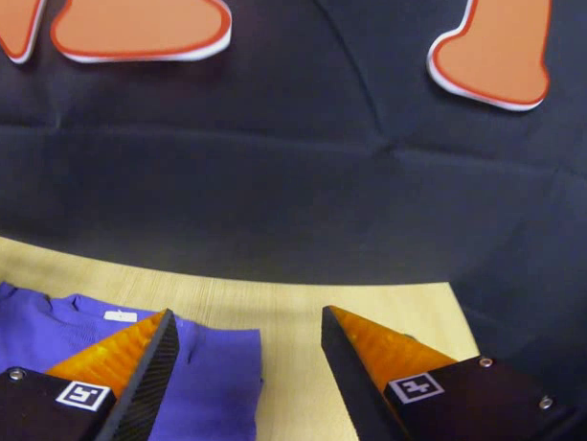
Question: Check if point (113, 8) is closer to camera than point (232, 161).
Answer: Yep

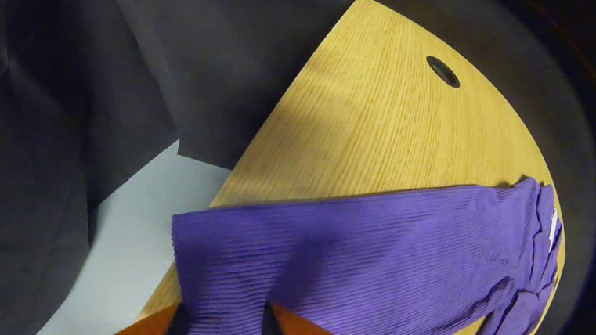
Question: Check if point (28, 156) is closer to camera than point (225, 293).
Answer: Nope

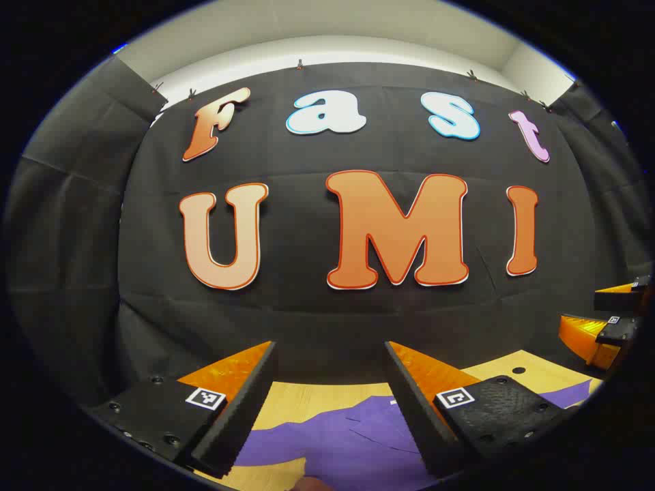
Question: Check if point (371, 193) is closer to camera than point (273, 97).
Answer: Yep

